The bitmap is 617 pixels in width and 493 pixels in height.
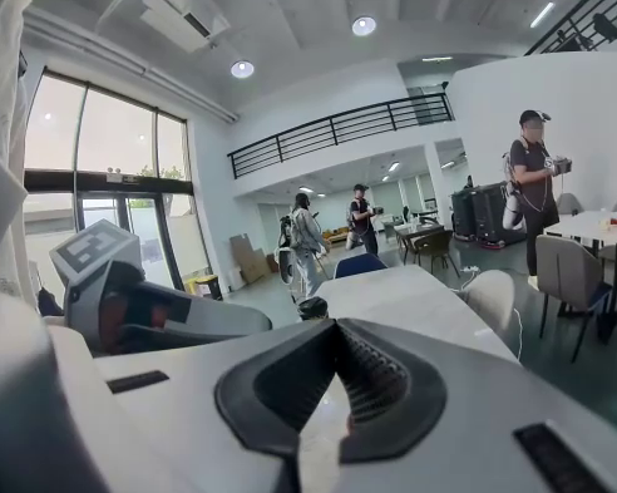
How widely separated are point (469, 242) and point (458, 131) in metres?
2.482

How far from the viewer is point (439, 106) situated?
2990mm

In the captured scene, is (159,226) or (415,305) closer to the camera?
(415,305)

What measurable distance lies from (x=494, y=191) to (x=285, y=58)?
5188mm

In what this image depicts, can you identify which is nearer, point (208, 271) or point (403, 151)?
point (403, 151)

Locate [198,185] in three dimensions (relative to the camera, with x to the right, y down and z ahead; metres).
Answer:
(-2.494, -1.324, 3.910)

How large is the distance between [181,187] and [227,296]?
8.512 feet

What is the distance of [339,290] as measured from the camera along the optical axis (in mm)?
1040

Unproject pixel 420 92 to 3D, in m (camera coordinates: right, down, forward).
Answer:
(2.596, -3.701, 3.192)

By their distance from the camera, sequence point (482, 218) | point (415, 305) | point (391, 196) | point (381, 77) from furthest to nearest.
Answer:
point (391, 196), point (381, 77), point (482, 218), point (415, 305)

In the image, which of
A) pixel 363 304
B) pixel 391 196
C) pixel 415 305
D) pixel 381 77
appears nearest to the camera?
pixel 415 305

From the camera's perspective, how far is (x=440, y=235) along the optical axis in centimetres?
193.4

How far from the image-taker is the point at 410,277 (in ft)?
2.978

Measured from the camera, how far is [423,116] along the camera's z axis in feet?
10.344

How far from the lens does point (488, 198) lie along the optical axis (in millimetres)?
2011

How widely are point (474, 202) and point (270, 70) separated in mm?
5411

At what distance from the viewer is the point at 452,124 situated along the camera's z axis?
9.520 feet

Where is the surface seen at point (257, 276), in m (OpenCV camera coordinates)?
(-1.331, 0.791, 4.957)

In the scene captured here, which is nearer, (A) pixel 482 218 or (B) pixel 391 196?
(A) pixel 482 218

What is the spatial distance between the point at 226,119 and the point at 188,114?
3.526 feet

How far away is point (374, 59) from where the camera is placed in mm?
3054

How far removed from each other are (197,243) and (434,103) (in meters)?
6.277

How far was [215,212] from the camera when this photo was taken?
4.199 metres
